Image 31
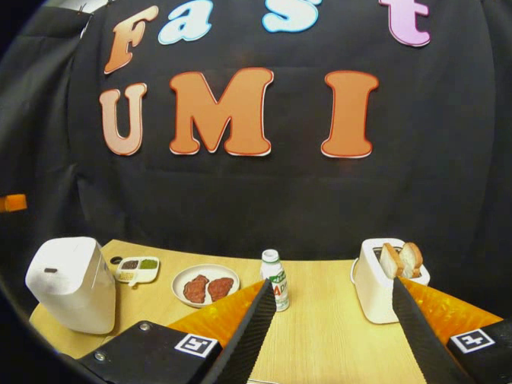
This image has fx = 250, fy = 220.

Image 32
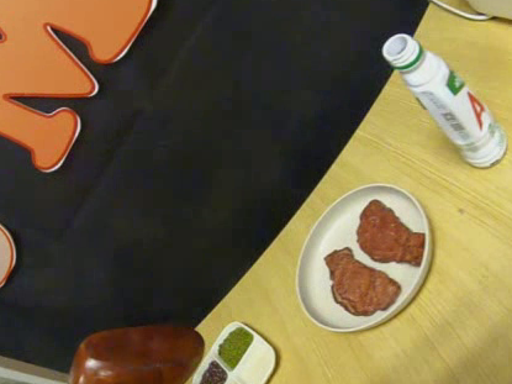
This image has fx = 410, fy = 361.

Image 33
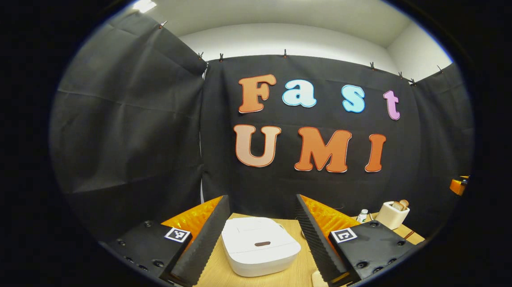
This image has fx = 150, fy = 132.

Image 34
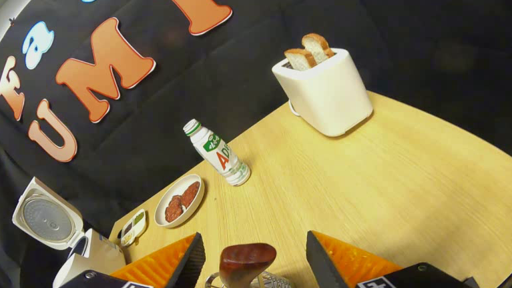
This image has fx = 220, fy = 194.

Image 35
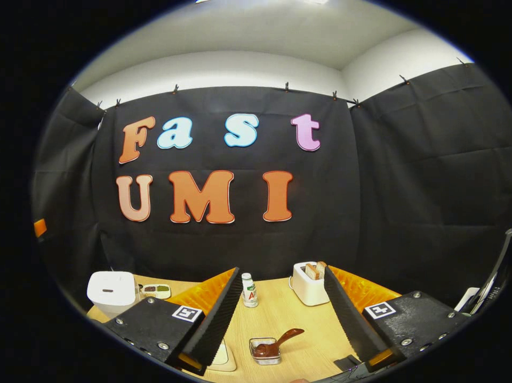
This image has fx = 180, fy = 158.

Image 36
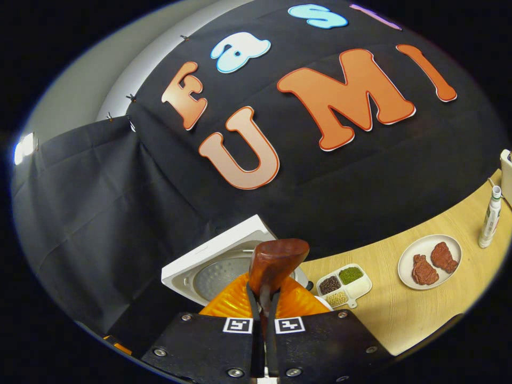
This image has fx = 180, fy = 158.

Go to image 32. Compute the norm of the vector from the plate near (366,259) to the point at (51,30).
Roughly 22.7 in.
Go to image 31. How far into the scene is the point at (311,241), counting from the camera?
Maybe 32.3 in.
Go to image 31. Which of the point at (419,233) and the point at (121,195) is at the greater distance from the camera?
That's the point at (121,195).
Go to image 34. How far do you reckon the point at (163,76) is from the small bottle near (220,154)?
Somewhere around 16.5 in.
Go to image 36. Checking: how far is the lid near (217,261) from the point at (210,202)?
That's roughly 23.7 in.
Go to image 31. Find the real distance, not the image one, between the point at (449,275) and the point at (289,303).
It's about 28.4 in.
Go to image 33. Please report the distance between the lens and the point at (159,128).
It's about 26.0 in away.
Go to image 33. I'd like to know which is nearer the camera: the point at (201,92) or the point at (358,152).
The point at (358,152) is nearer.
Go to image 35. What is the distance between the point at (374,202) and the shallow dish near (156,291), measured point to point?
Roughly 53.7 in in a straight line.
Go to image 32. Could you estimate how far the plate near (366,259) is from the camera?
20.1 in, roughly.
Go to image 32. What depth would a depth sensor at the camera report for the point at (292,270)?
Depth: 25.0 in.
